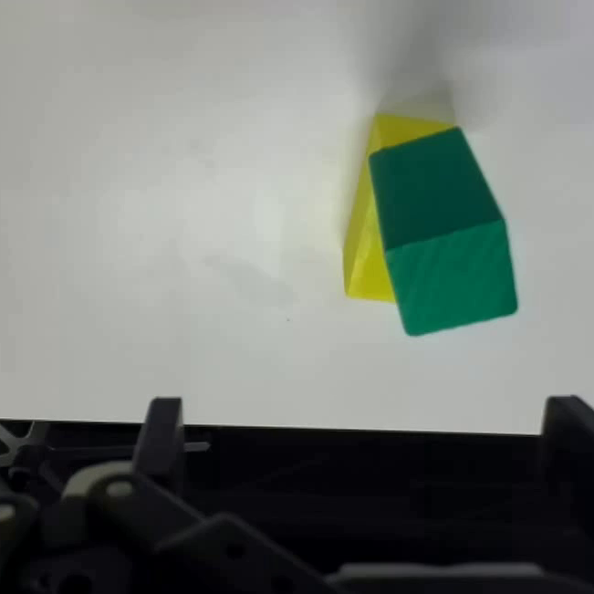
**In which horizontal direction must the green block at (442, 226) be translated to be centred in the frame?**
left

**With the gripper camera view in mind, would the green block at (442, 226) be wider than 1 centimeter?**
yes

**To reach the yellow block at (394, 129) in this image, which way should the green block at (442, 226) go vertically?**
up

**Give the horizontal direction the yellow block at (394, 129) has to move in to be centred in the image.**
left

